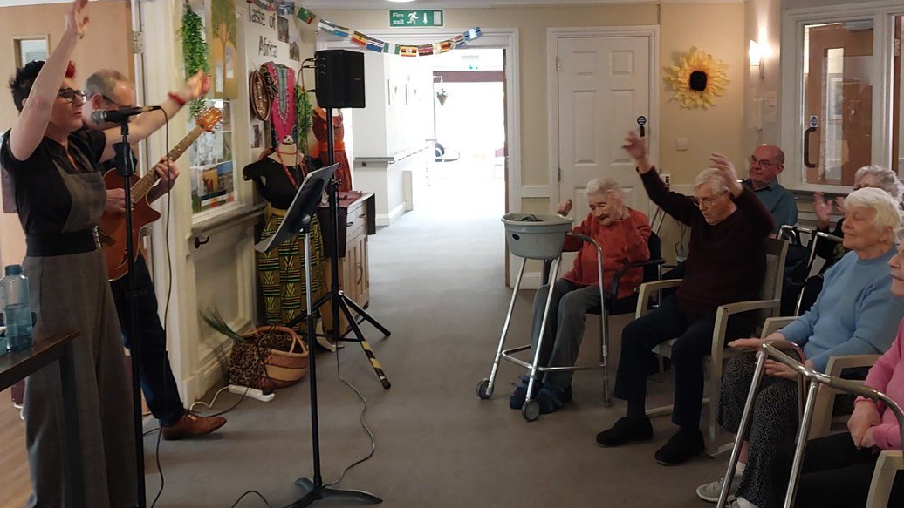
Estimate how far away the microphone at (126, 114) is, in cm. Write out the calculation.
Edges: (90, 117), (162, 109)
Actual size across the view: about 22.7 cm
Apparent size = sqrt((162 - 90)^2 + (117 - 109)^2) = 72 px
Focal length: about 770 px
Distance from the camera = focal length * actual size / apparent size = 770 * 22.7 / 72 = 242.8 cm
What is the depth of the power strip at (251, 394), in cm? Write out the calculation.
Edges: (227, 387), (274, 398)
Actual size across the view: about 25.3 cm
Apparent size = sqrt((274 - 227)^2 + (398 - 387)^2) = 48 px
Distance from the camera = focal length * actual size / apparent size = 770 * 25.3 / 48 = 405.9 cm
